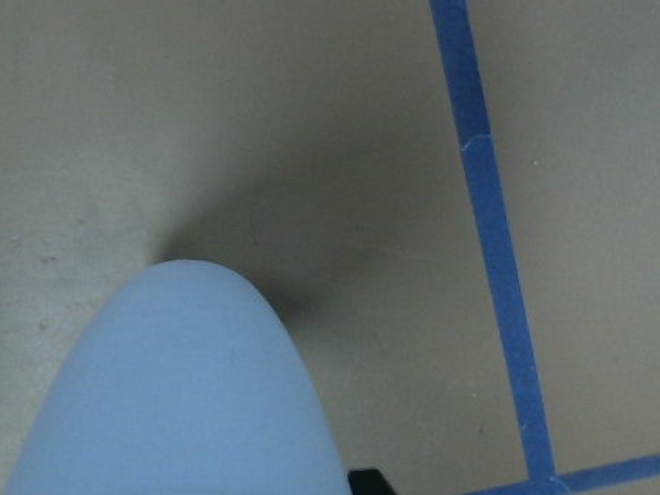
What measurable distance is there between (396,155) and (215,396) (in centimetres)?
10.5

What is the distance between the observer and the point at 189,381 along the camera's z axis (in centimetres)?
13.4

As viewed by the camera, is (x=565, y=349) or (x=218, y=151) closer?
(x=218, y=151)

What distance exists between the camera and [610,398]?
0.237 m

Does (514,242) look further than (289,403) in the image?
Yes

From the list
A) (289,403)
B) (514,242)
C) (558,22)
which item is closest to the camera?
(289,403)

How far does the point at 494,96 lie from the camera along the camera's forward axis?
202 millimetres

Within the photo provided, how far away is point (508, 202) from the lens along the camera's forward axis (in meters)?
0.213

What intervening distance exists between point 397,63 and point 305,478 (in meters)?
0.126

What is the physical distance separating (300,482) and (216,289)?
6.8 centimetres

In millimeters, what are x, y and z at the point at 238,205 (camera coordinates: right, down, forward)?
(-29, -13, 211)

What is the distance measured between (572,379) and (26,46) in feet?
0.683

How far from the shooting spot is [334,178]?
0.209 meters

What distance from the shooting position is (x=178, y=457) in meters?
0.115

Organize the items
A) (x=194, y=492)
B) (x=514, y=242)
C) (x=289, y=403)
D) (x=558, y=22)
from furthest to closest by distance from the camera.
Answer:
(x=514, y=242) > (x=558, y=22) > (x=289, y=403) > (x=194, y=492)

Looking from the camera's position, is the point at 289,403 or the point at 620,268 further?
the point at 620,268

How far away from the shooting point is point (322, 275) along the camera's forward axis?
0.720ft

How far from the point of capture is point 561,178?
21.1 cm

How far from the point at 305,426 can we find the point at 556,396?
0.419 ft

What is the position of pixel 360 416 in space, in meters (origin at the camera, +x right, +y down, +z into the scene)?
(0.011, 0.061, 0.237)

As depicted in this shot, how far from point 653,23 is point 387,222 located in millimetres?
95

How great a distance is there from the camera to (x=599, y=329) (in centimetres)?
22.8

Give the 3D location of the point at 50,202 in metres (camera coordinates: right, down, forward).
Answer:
(-0.090, -0.014, 0.210)
